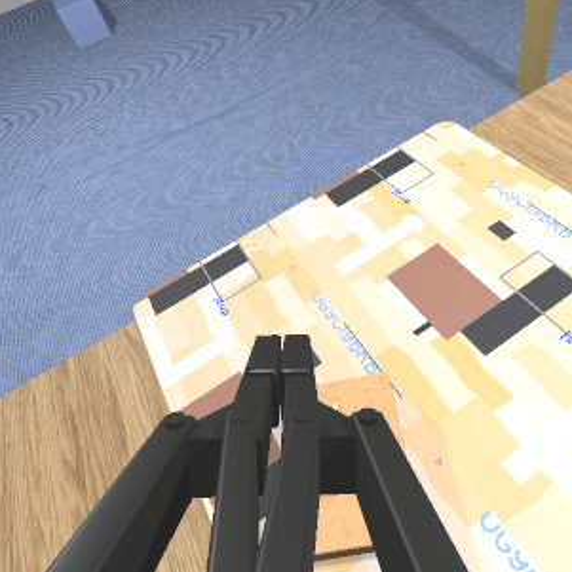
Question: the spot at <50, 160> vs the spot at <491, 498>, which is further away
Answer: the spot at <50, 160>

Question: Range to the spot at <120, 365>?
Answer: 430 millimeters

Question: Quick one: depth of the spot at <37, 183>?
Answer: 2086 millimeters

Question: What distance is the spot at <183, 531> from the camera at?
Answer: 342 millimeters

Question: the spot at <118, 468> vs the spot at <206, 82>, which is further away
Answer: the spot at <206, 82>

